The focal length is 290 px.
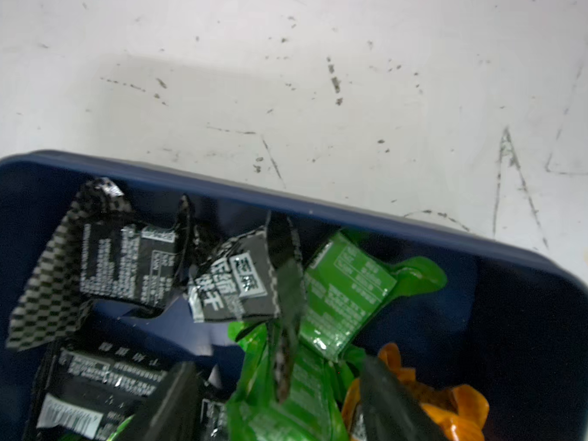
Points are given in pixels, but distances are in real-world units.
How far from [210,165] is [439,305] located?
0.124 meters

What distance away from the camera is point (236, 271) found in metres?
0.109

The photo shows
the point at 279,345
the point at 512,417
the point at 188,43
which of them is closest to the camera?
the point at 279,345

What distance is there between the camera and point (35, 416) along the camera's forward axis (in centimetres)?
12.3

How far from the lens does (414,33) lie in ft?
0.427

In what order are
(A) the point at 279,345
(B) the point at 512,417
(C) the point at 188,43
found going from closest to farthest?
(A) the point at 279,345 → (B) the point at 512,417 → (C) the point at 188,43

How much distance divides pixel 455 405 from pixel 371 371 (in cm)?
6.0

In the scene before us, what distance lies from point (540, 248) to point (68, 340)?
0.219 meters

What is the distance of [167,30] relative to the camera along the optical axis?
129 mm

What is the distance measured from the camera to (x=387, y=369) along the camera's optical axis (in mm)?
95

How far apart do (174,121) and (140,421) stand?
0.367ft

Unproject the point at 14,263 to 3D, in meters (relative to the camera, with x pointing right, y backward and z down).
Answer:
(-0.100, -0.097, 0.014)

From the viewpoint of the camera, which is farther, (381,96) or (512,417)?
(381,96)

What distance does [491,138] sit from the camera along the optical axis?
13.5cm

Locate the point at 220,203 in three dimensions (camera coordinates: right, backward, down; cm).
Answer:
(-3.6, -13.6, -0.8)

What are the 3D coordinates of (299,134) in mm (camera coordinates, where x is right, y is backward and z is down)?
(2, -134, -37)

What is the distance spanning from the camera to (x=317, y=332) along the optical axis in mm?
121

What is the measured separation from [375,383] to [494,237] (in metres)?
0.094

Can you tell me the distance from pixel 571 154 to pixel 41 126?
0.247m

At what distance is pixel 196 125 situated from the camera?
0.439ft

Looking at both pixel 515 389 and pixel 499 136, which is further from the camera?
pixel 499 136

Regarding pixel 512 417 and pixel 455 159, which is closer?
pixel 512 417

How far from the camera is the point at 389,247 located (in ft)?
0.449
